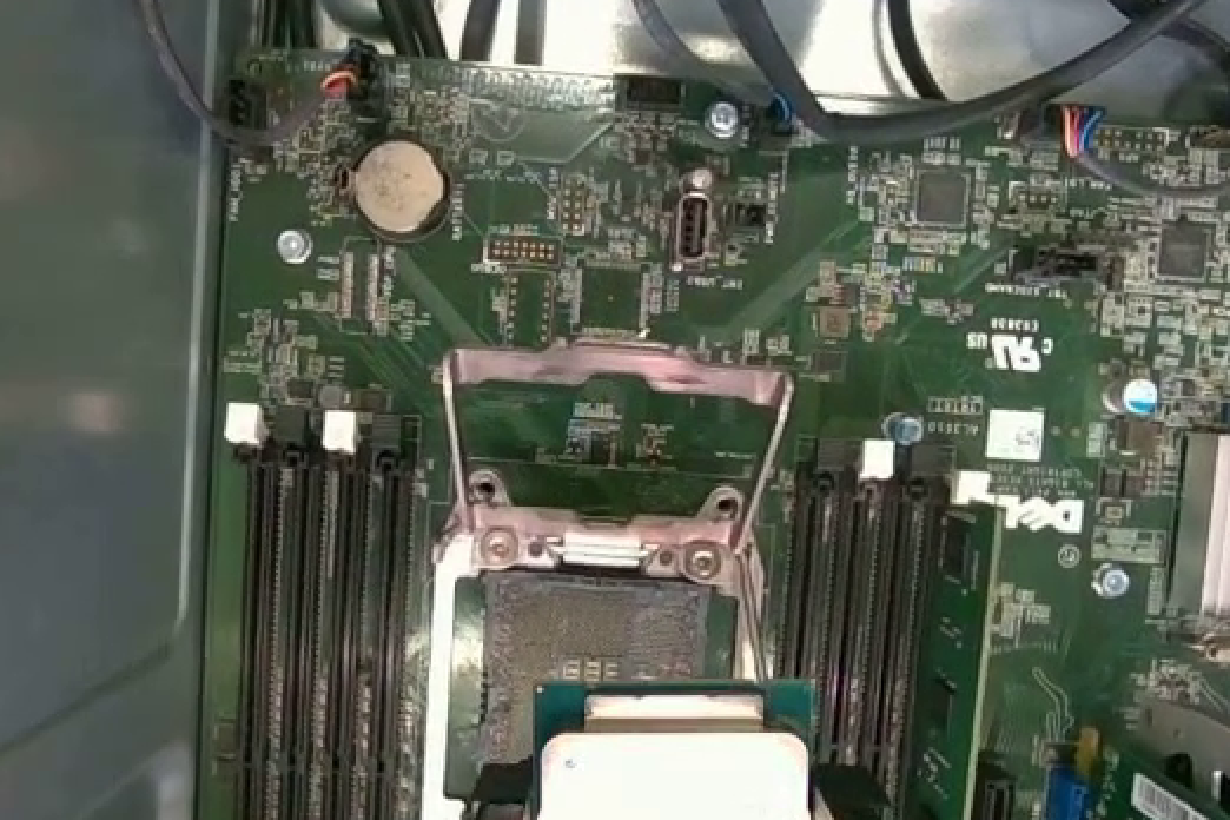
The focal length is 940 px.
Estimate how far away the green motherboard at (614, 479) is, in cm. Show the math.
True span ~ 22.9 cm
Edge pixels: (213, 479), (1186, 479)
Span in the image = 1186 - 213 = 973 px
Depth = focal length * true span / span in the image = 940 * 22.9 / 973 = 22.1 cm
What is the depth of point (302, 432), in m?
0.20
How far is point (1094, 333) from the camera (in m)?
0.22
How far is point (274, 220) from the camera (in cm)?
21.2
